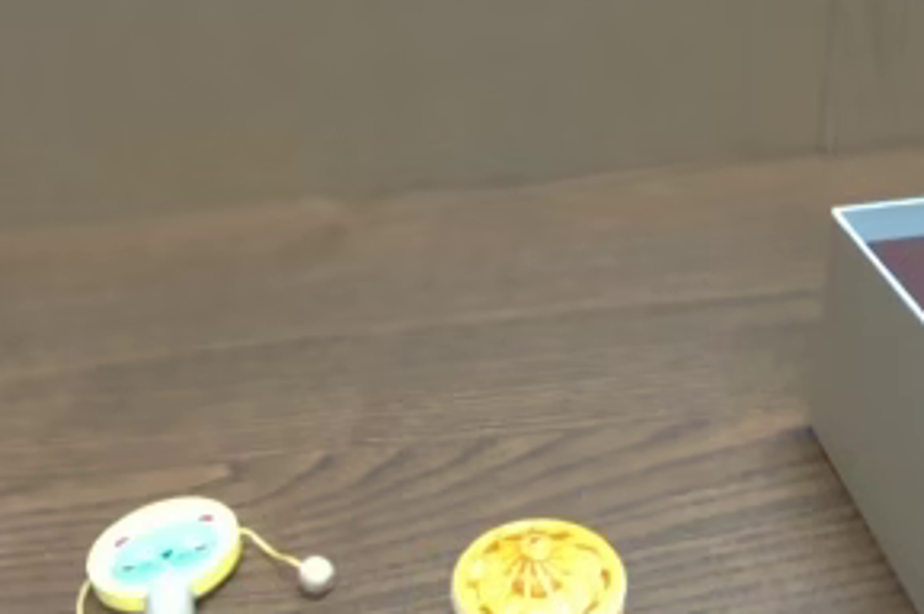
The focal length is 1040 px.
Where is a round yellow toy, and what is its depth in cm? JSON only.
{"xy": [538, 586], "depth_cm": 30.5}
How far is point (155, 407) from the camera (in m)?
0.44
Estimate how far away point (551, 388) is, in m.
0.43
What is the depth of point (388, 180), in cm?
61.8
